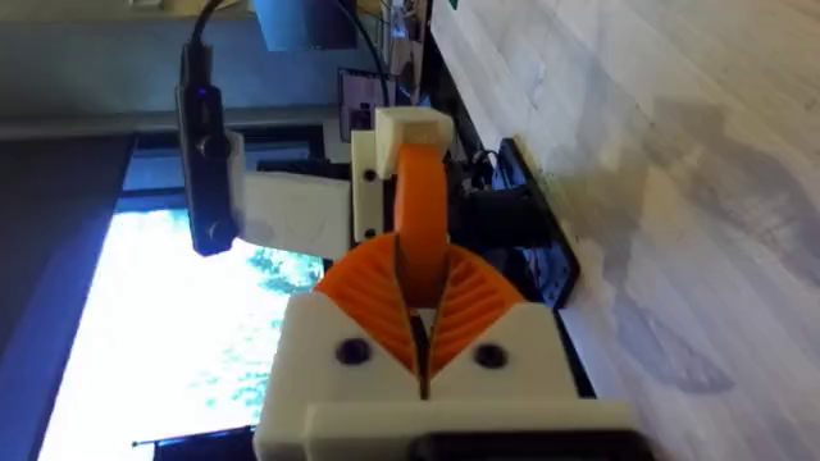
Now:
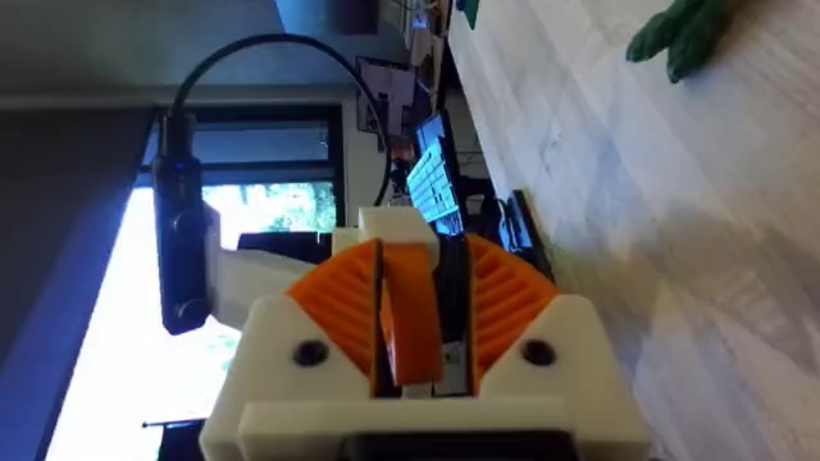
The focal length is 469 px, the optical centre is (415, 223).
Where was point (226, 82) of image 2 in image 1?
hidden
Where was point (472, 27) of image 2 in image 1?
[454, 7]
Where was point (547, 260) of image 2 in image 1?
[540, 190]
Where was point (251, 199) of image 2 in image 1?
hidden
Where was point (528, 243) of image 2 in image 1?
[522, 180]
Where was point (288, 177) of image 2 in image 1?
hidden
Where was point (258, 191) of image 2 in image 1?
hidden
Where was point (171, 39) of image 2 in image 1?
[149, 65]
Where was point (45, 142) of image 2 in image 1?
[22, 173]
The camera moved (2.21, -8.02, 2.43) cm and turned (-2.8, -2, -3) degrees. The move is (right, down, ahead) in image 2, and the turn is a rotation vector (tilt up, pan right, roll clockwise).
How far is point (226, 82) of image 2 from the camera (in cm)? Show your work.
Match in image 1: hidden, so can't triangulate
Estimated depth ≈ 368.4 cm
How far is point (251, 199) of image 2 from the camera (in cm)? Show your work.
Match in image 1: hidden, so can't triangulate
Estimated depth ≈ 353.2 cm
